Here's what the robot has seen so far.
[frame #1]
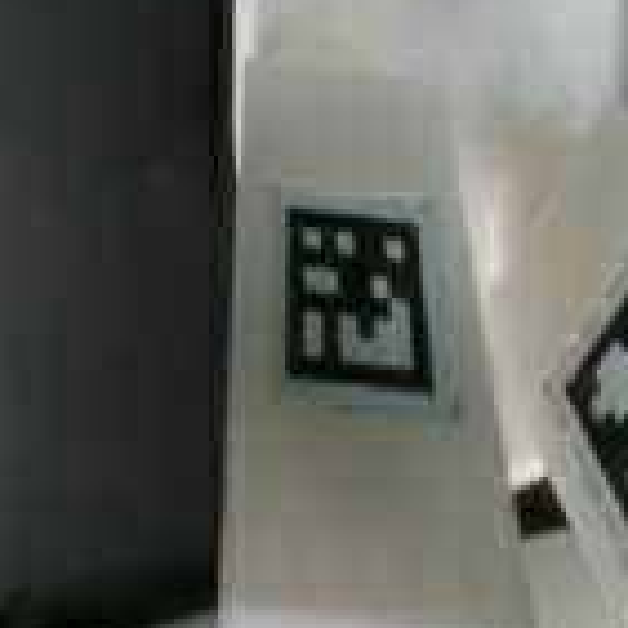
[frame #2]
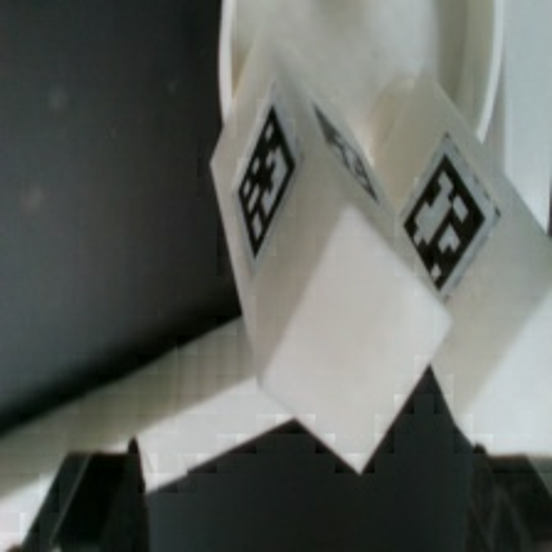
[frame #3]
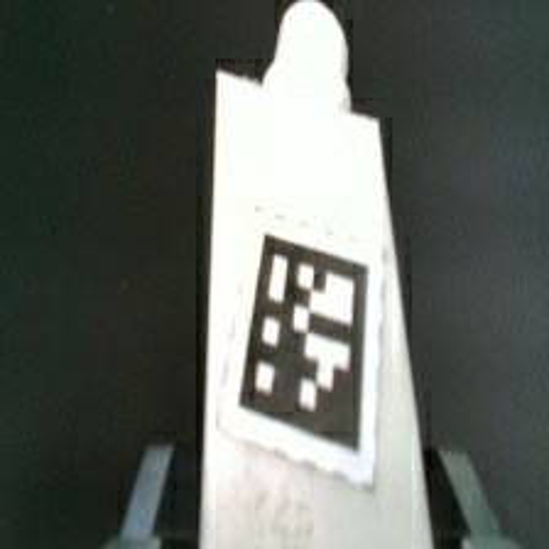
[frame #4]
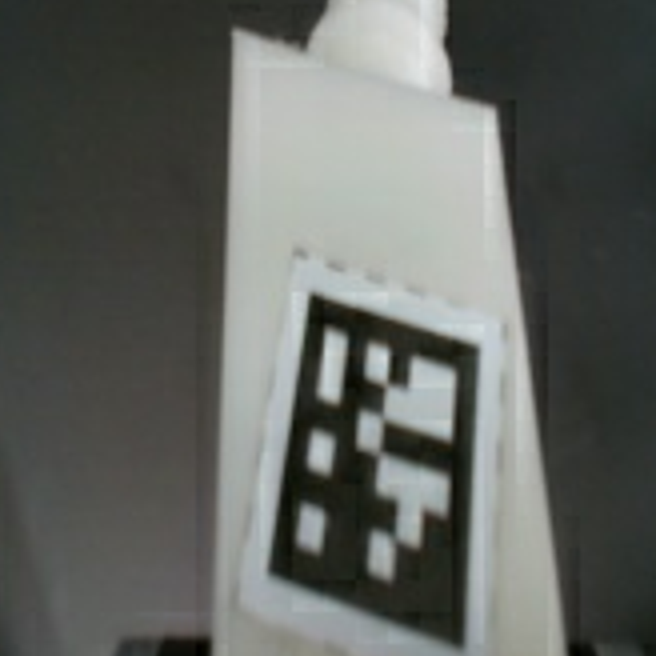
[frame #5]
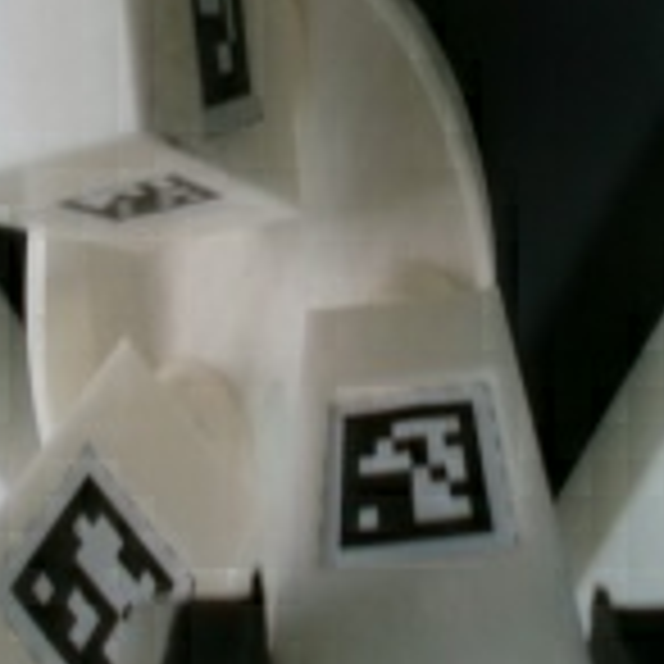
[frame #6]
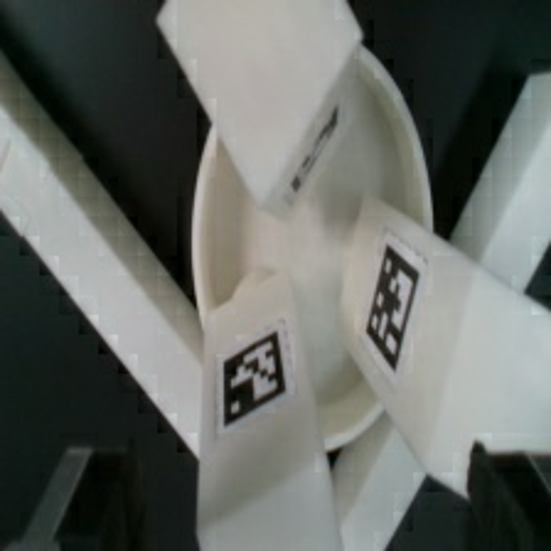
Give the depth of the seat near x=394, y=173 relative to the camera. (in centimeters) Looks like 17.7cm.
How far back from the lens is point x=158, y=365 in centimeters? Point x=158, y=365 sits about 16.7cm away.
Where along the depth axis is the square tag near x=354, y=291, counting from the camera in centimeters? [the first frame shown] Close to 10.4cm.
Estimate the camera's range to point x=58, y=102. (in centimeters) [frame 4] 18.6cm from the camera.
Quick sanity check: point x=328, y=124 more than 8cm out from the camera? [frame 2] yes
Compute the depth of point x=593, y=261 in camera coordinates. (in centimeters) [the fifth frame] Point x=593, y=261 sits about 16.0cm away.
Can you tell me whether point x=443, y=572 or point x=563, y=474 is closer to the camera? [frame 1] Point x=443, y=572 is the nearer one.
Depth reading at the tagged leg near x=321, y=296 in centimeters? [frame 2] 8.9cm, roughly.
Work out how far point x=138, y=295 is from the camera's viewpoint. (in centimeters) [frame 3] Depth: 11.3cm.
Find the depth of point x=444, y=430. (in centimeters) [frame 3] Point x=444, y=430 sits about 9.5cm away.
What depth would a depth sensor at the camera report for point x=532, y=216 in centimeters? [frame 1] 16.5cm from the camera.
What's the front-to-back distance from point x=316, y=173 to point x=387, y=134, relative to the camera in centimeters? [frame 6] Point x=387, y=134 is 2.8cm farther back.
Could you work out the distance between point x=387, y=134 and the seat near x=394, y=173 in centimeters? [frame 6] Best guess: 1.1cm.
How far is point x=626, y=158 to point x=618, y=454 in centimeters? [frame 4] 4.7cm
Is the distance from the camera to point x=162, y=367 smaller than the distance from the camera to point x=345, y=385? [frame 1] no
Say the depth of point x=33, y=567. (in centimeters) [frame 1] I'd say 18.9cm.
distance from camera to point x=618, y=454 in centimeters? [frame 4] Roughly 18.0cm.
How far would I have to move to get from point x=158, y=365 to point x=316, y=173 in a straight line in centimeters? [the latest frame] Around 8.1cm, point to point.
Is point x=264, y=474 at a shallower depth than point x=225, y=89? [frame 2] no
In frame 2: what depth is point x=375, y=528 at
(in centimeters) Roughly 26.3cm.
